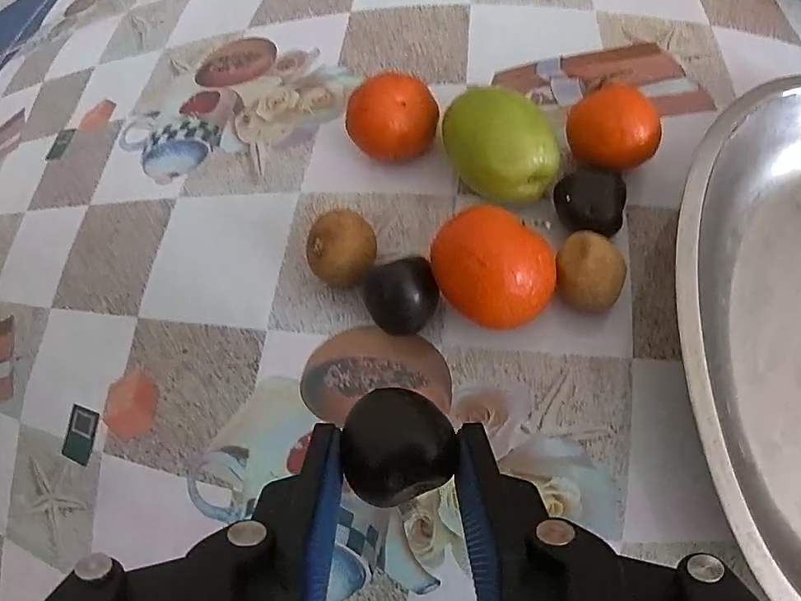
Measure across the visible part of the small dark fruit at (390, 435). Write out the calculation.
Physical size ~ 2.7 cm
Opposite edges: (371, 391), (417, 495)
Apparent size = sqrt((417 - 371)**2 + (495 - 391)**2) = 114 px
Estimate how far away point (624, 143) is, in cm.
15.6
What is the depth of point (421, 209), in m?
0.19
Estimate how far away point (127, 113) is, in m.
0.26
